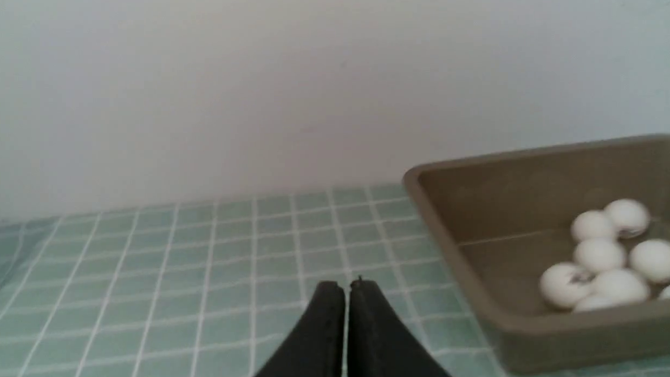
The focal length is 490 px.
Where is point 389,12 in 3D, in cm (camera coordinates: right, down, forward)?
(5.7, -18.4, 51.5)

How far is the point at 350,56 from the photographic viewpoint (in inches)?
21.01

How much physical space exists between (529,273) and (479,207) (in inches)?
3.18

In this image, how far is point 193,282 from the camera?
1.528ft

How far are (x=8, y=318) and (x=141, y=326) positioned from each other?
127mm

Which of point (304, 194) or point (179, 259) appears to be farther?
point (304, 194)

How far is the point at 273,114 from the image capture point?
55.7cm

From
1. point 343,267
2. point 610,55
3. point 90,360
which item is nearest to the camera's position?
point 90,360

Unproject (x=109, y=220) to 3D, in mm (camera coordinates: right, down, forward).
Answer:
(-261, 37, 568)

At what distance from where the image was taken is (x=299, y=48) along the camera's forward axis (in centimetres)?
52.0

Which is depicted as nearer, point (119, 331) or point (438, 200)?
point (119, 331)

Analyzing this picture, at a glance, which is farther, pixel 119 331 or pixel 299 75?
pixel 299 75

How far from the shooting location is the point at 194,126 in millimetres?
549

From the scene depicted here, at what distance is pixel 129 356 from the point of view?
0.39 m

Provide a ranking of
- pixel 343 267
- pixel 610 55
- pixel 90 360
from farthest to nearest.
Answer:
pixel 610 55 > pixel 343 267 > pixel 90 360

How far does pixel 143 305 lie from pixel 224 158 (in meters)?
0.20

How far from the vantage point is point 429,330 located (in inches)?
15.63

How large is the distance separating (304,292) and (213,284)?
8.8 centimetres

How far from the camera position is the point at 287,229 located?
0.53 meters

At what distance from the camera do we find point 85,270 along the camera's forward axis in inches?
19.34

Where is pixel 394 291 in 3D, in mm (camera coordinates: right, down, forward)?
(53, 93, 440)

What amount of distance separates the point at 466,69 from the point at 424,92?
5.3 centimetres

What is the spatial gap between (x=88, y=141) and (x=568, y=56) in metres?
0.55
